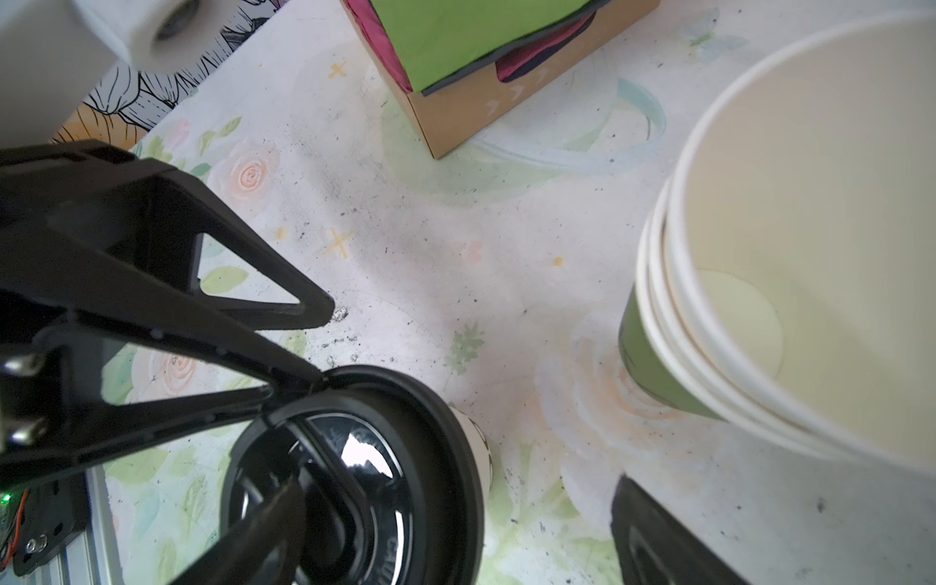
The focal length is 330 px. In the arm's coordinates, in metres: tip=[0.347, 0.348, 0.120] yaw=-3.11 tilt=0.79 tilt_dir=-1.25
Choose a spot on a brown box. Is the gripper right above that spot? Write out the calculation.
Brown box: pixel (453, 112)
Spot straight below the gripper: (459, 493)
Error right in the image ≈ -0.025 m
Error up in the image ≈ 0.218 m
Image right, in the arm's axes = (cos(yaw), sin(yaw)) = (cos(-3.11), sin(-3.11)) = (-1.000, -0.032)
Image up, in the arm's axes = (-sin(yaw), cos(yaw)) = (0.032, -1.000)
Move = error right × image right + error up × image up = -0.025 × (-1.000, -0.032) + 0.218 × (0.032, -1.000) = (0.032, -0.217) m
Goal = tip + move = (0.347, 0.348) + (0.032, -0.217) = (0.379, 0.131) m
Length of the move = √(0.032² + (-0.217)²) = 0.219 m
Lined up (within 0.02 m)? 0.219 ≥ 0.02, so no
